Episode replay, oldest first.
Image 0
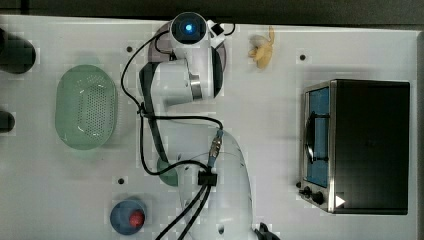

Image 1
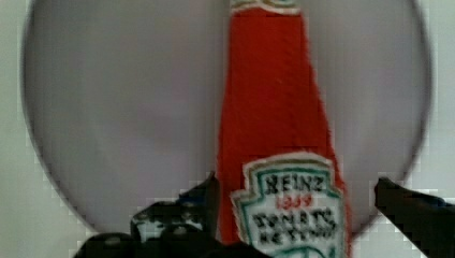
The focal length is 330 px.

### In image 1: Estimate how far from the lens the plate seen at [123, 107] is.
208 mm.

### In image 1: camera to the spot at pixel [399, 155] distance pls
208 mm.

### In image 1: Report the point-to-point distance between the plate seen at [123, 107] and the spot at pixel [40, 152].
59 mm.

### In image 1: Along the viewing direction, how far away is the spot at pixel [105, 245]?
93 mm.

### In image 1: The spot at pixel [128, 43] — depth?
204 mm.

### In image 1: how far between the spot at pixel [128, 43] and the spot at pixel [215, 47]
53 mm.

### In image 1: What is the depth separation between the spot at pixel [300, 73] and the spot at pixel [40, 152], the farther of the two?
36 mm.

